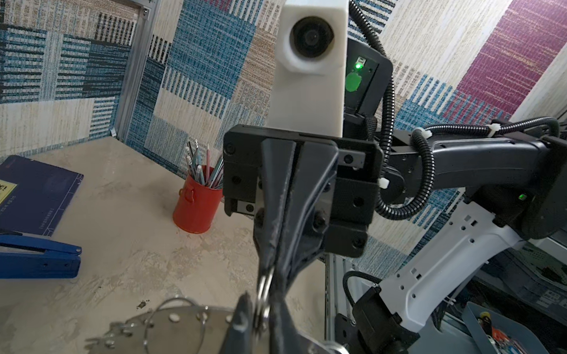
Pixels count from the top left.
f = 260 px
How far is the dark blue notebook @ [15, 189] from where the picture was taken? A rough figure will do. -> 0.43 metres
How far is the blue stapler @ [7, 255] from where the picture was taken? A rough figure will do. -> 0.33 metres
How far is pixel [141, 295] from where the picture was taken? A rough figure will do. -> 0.42 metres
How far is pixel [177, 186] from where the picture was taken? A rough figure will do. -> 0.70 metres
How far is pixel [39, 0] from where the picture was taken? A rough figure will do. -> 0.43 metres
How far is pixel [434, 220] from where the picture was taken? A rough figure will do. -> 0.73 metres
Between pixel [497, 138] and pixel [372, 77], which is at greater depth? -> pixel [497, 138]
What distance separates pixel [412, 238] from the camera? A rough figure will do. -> 0.76 metres
